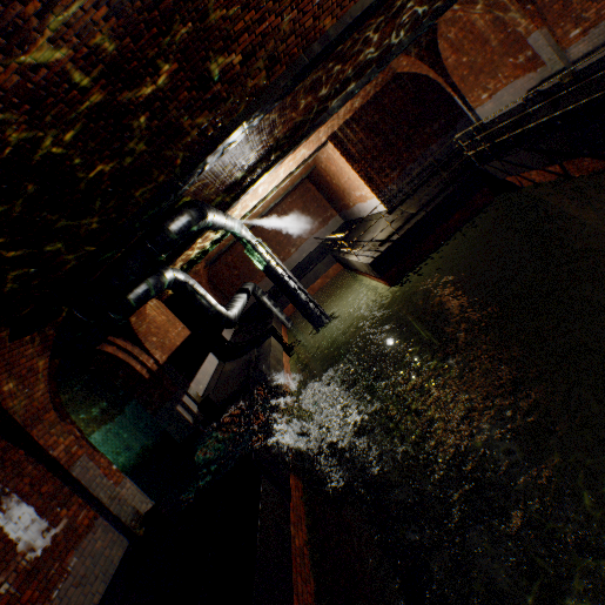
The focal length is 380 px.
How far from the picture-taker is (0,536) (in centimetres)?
477

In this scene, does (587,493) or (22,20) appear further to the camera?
(587,493)

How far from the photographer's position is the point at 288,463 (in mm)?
7608

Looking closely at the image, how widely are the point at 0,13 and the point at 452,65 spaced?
51.3 feet

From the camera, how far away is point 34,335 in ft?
20.1

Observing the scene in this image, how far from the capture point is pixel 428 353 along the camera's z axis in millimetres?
15278

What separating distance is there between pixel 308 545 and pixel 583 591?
4873 millimetres

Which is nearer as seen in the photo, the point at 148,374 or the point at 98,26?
the point at 98,26

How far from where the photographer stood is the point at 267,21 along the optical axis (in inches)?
164

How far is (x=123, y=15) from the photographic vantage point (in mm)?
2724

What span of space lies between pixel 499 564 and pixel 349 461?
469 centimetres

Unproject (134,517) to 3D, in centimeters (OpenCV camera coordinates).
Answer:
(-288, 365, 644)

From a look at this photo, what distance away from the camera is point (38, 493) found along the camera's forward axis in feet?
18.2

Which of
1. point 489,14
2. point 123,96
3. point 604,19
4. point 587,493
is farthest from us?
point 489,14

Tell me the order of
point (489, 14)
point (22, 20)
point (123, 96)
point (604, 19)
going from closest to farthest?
point (22, 20), point (123, 96), point (604, 19), point (489, 14)

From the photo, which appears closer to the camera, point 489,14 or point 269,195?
point 489,14

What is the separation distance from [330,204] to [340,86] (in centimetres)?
1537

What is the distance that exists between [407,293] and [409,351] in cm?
417

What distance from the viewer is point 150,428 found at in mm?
11203

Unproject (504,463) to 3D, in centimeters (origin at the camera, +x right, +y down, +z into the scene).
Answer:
(514, 410, 1000)

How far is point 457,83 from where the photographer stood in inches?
566

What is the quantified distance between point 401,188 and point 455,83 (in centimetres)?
435

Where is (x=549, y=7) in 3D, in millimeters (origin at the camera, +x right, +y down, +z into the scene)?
(6298, -7563, 9588)
